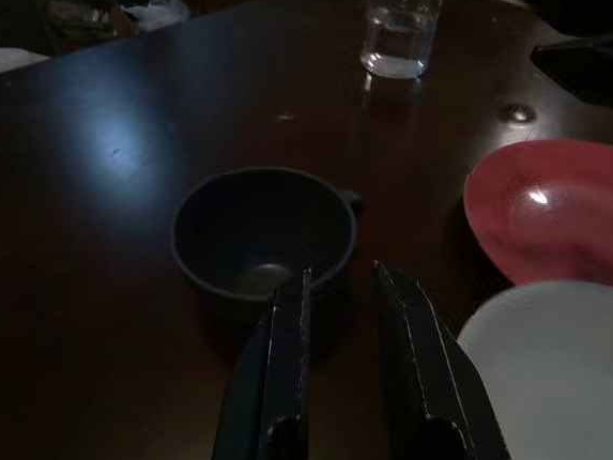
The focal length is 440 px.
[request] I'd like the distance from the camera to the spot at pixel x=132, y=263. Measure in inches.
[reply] 11 in
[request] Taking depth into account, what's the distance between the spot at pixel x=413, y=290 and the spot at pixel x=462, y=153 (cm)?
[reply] 35 cm
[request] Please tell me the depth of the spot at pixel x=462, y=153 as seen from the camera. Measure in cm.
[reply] 41 cm
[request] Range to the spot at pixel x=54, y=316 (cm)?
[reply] 26 cm
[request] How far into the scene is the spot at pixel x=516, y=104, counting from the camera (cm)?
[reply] 48 cm
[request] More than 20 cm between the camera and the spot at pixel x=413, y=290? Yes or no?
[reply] No
